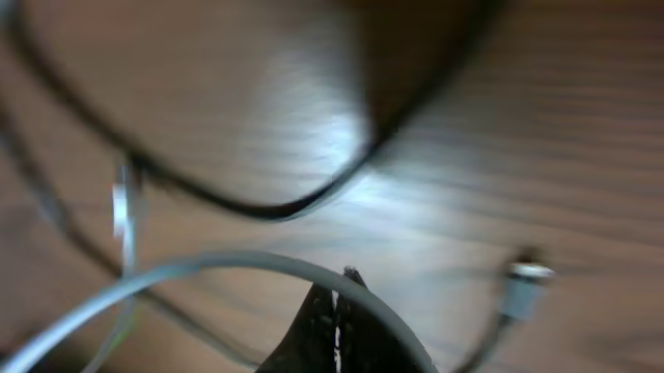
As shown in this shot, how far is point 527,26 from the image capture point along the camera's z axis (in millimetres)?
87

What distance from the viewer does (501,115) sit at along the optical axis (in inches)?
3.93

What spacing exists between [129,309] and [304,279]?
0.418 ft

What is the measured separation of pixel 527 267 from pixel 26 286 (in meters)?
0.291

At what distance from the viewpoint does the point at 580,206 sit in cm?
11.0

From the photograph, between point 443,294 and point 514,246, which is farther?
point 443,294

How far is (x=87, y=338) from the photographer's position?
24.3 cm

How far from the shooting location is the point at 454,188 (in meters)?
0.116

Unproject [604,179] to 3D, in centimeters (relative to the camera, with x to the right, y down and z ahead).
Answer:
(8.6, -0.2, 10.3)

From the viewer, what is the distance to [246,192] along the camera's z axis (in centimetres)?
13.6

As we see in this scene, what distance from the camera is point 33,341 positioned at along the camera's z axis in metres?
0.266

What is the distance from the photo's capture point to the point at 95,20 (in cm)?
11.0

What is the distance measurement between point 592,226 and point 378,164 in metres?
0.075

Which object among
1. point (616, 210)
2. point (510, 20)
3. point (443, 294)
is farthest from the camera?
point (443, 294)

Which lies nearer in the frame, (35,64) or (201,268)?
(35,64)

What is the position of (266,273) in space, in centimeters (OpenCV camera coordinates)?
(-3.0, 4.2, 16.1)

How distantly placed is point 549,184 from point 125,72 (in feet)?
0.490
